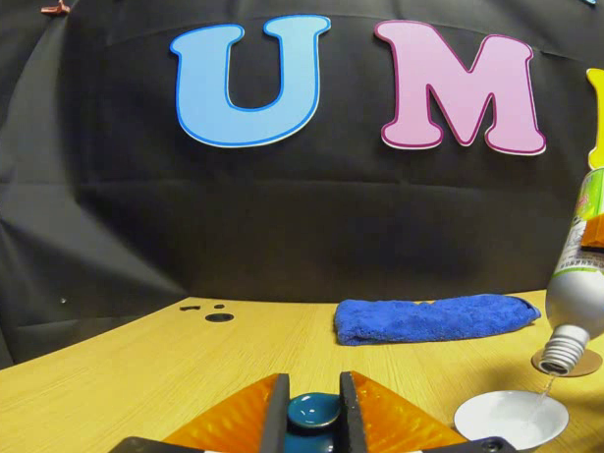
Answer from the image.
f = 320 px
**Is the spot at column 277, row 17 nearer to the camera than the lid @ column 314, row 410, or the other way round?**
The lid @ column 314, row 410

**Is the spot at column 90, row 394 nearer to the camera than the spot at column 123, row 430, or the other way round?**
The spot at column 123, row 430

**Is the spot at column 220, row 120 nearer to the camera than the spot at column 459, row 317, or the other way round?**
The spot at column 459, row 317

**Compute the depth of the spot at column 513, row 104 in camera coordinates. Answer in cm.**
52.8 centimeters

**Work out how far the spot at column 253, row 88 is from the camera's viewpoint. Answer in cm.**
58.5 centimeters

